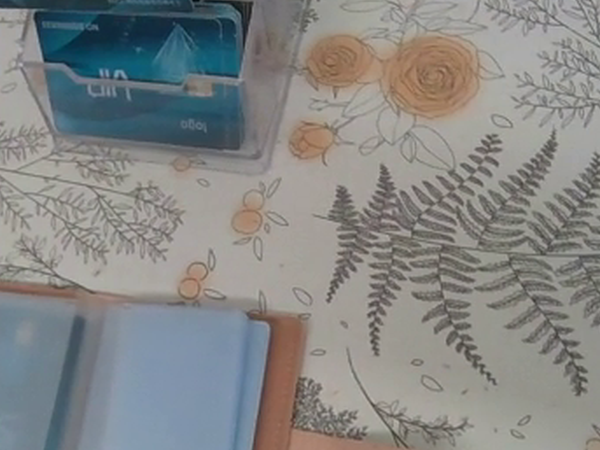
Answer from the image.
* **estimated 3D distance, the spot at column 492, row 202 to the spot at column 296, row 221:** 7.8cm
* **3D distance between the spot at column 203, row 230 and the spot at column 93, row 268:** 5.2cm
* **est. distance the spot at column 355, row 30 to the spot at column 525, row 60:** 7.3cm
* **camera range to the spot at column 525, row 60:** 29.4cm
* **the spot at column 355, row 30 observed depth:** 31.5cm
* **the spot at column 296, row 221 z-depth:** 28.7cm
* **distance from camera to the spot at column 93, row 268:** 29.8cm
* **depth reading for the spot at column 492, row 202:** 27.5cm
